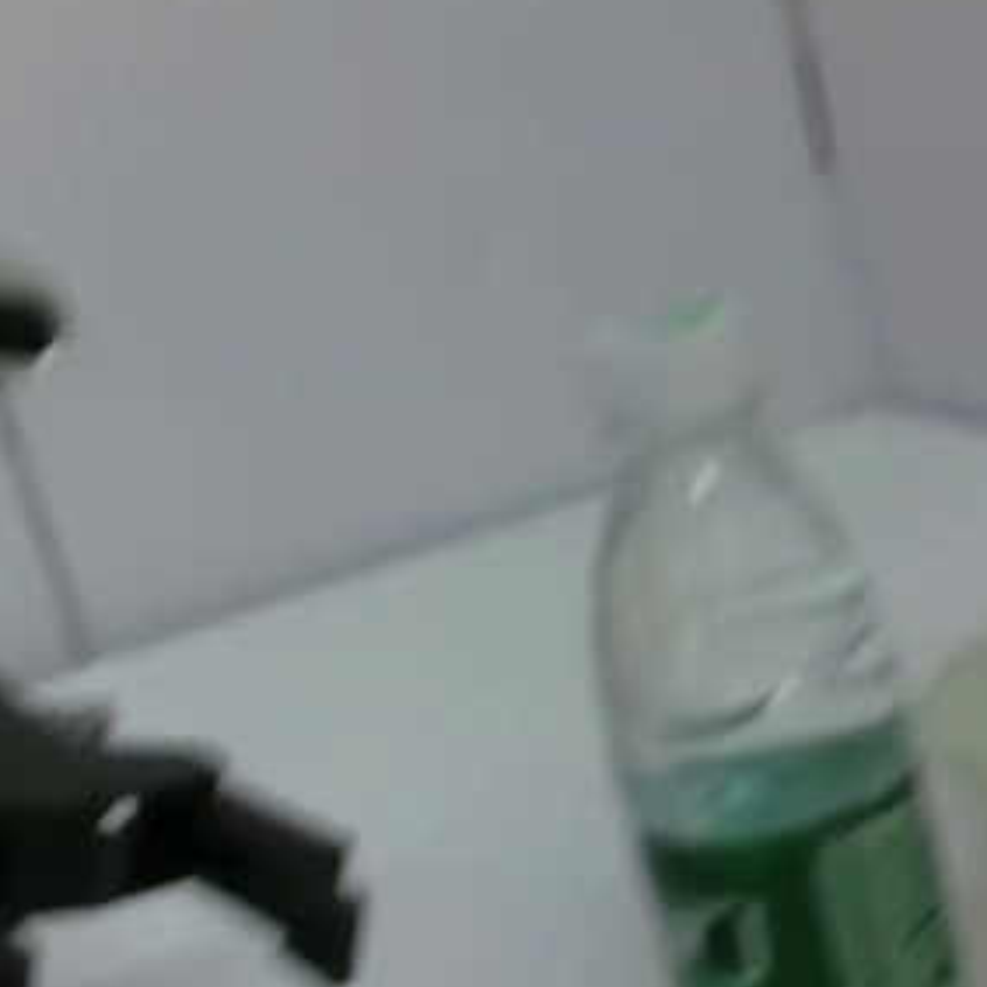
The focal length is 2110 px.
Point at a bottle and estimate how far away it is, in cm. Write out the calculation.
Pixel: (778, 817)
Edge pixels: (617, 786), (909, 713)
Apparent size = √((909 − 617)² + (786 − 713)²) = 301 px
True size ≈ 5.8 cm
Depth = focal length × true size / apparent size = 2110 × 5.8 / 301 = 40.7 cm
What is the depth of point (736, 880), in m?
0.40
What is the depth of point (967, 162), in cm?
91.1
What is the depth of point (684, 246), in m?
1.01
